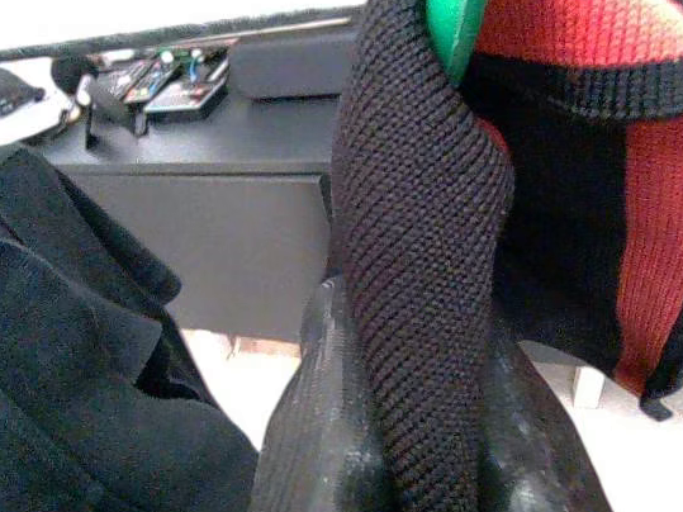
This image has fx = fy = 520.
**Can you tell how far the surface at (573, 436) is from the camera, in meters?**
0.059

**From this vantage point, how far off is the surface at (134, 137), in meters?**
0.717

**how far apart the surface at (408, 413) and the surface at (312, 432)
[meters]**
0.011

